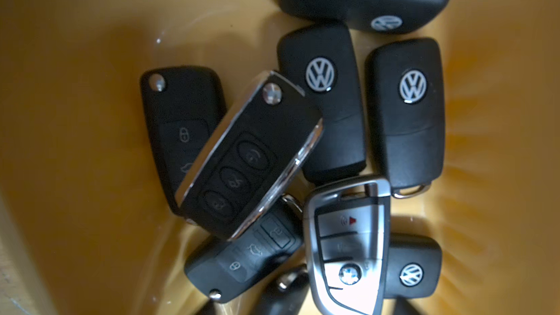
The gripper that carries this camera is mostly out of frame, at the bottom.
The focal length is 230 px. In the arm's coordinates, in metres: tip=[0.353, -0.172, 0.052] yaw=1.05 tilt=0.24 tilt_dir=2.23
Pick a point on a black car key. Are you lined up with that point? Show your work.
Black car key: at (317, 62)
Where the gripper would land: (298, 273)
Offset right in the image ≈ 0.009 m
Offset up in the image ≈ 0.093 m
Image right, in the arm's axes = (cos(yaw), sin(yaw)) = (cos(1.05), sin(1.05)) = (0.498, 0.867)
Image up, in the arm's axes = (-sin(yaw), cos(yaw)) = (-0.867, 0.498)
Move = offset right × image right + offset up × image up = 0.009 × (0.498, 0.867) + 0.093 × (-0.867, 0.498) = (-0.076, 0.054) m
New position = tip + move = (0.353, -0.172) + (-0.076, 0.054) = (0.277, -0.118) m
Distance to move = √((-0.076)² + 0.054²) = 0.093 m
Lined up (within 0.02 m)? 0.093 ≥ 0.02, so no
